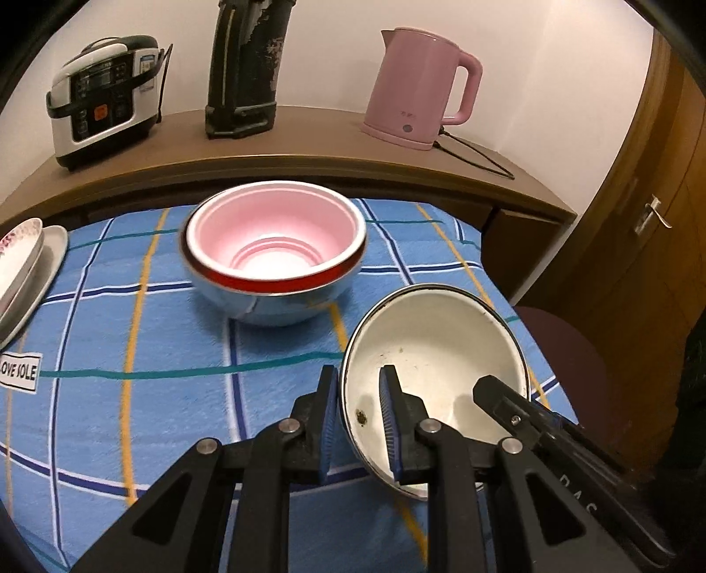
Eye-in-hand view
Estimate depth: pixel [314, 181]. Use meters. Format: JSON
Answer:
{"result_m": 0.323}
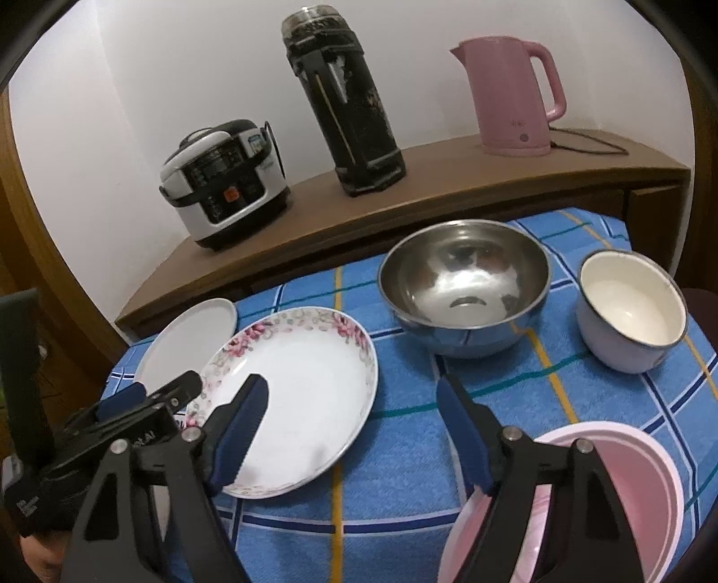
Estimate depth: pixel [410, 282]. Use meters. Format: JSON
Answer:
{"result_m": 0.219}
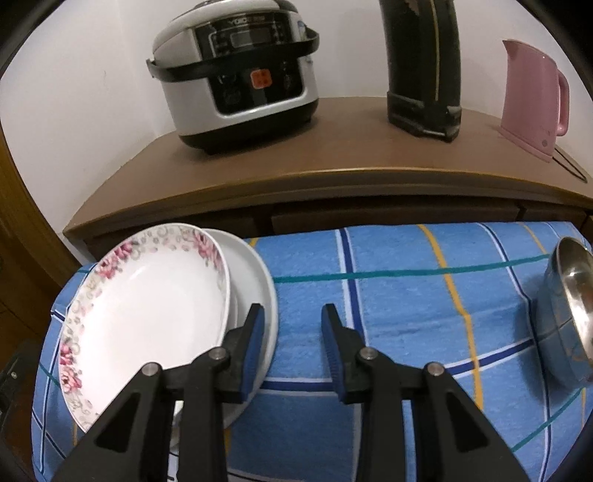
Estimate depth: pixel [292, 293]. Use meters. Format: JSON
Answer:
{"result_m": 0.160}
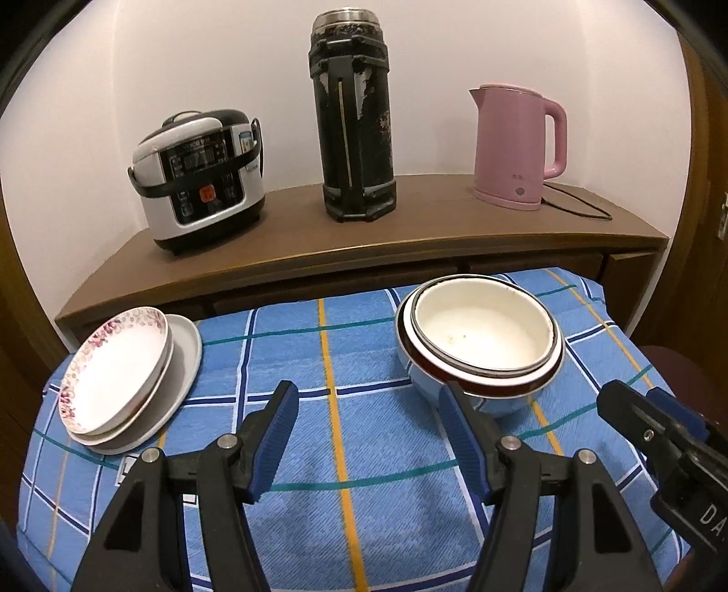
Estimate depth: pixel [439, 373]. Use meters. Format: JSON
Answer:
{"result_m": 0.152}
